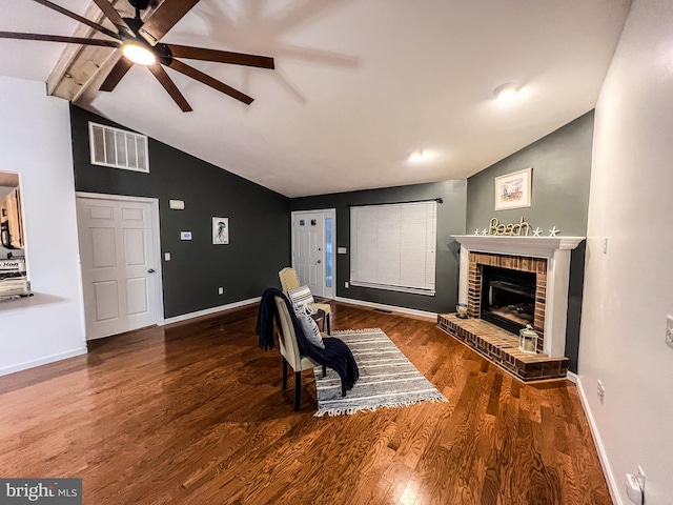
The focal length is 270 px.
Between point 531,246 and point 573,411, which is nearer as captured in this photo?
point 573,411

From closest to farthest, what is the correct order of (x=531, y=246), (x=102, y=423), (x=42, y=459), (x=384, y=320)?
(x=42, y=459), (x=102, y=423), (x=531, y=246), (x=384, y=320)

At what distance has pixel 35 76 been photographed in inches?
109

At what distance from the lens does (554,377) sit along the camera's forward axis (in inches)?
107

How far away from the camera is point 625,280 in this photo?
5.26 ft

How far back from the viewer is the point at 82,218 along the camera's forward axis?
351cm

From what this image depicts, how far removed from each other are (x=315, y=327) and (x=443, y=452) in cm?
122

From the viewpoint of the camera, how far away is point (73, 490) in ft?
5.01

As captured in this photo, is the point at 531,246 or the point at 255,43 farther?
the point at 531,246

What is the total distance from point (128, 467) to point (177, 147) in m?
4.12

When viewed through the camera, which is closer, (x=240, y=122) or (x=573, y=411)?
(x=573, y=411)

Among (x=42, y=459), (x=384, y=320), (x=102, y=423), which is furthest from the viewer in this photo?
(x=384, y=320)

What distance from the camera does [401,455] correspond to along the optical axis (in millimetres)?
1770

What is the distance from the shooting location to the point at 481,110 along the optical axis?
254cm

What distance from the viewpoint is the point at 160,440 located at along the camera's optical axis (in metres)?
1.89

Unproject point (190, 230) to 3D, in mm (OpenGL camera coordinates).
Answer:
(-2433, 360, -4574)

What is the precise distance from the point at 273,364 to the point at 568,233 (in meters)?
3.34

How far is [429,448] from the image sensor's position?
1.82 m

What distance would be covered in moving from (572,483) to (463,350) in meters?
1.79

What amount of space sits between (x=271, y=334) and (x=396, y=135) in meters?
2.53

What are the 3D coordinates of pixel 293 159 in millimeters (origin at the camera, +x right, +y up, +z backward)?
(-647, 1414, -4160)

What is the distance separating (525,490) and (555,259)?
205cm

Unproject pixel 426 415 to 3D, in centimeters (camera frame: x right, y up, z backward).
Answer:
(71, -128, -216)
